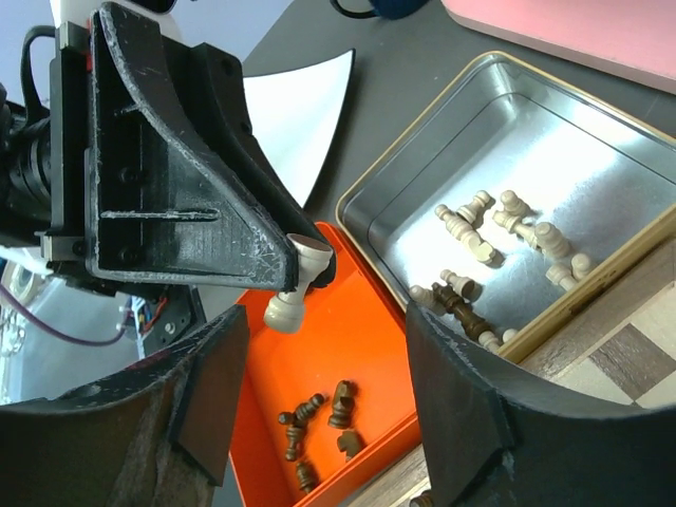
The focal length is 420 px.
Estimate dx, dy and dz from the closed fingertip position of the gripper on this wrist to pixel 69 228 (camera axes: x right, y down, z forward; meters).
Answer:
(-0.099, -0.031, 0.007)

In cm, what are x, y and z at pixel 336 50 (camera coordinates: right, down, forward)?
(-0.2, -26.3, 52.3)

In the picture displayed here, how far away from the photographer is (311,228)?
149 mm

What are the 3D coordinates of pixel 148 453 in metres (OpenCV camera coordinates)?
(-0.030, 0.031, 0.065)

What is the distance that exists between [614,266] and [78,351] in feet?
2.441

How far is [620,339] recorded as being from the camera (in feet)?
0.766

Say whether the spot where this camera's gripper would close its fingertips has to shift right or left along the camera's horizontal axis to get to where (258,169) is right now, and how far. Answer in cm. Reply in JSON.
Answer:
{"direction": "left", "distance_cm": 2.6}

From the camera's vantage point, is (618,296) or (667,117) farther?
(667,117)

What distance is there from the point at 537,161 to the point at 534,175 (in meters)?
0.013

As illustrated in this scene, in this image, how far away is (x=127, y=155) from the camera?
15.6 cm

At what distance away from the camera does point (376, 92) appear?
455 millimetres

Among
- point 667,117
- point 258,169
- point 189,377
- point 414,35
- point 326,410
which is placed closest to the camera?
point 189,377

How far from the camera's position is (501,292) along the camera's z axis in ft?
0.991

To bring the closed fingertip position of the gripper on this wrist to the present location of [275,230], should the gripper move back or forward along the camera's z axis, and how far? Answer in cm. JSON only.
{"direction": "back", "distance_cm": 1.8}

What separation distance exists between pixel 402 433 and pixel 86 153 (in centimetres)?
23.5

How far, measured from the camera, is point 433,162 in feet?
1.231

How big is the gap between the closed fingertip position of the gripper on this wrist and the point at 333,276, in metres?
0.015

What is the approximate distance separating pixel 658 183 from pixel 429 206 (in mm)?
161

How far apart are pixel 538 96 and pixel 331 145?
0.727 ft

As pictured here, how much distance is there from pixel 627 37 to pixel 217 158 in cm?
30.2

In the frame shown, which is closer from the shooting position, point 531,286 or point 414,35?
point 531,286

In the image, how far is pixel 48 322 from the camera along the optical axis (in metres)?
0.790

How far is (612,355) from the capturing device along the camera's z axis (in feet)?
0.766

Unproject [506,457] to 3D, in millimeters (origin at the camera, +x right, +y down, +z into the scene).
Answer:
(26, 30, 62)

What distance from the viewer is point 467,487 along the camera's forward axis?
0.259 feet

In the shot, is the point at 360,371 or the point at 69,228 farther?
the point at 360,371

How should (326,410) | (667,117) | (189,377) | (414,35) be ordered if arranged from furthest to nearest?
1. (414,35)
2. (326,410)
3. (667,117)
4. (189,377)
